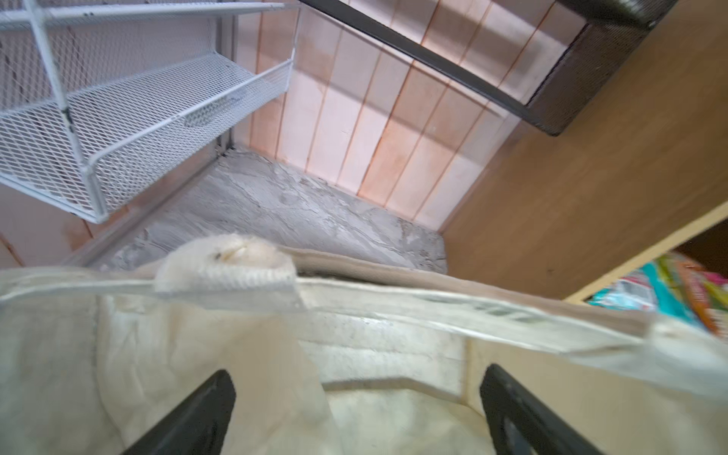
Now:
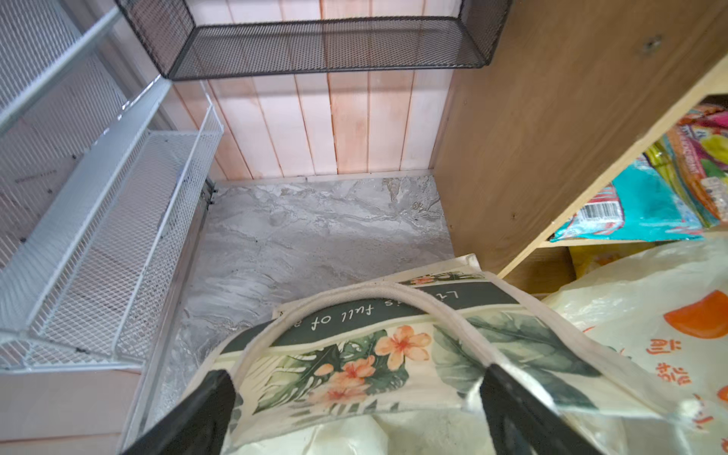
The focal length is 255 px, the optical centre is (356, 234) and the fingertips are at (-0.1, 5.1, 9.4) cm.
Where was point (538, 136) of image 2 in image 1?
[587, 207]
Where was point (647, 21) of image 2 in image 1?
out of view
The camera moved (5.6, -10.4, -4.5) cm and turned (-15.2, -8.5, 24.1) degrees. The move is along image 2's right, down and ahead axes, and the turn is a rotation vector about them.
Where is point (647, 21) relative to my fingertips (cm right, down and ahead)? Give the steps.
In image 1: out of view, so can't triangulate
Depth ≈ 14.3 cm
Right of the camera ≈ 16.3 cm
Down from the camera ≈ -11.2 cm
From the fingertips = (right, down, depth) - fingertips = (16.3, -11.2, 14.3) - (-0.1, 5.1, 9.4) = (16.4, -16.3, 4.9) cm
Between the fingers? no
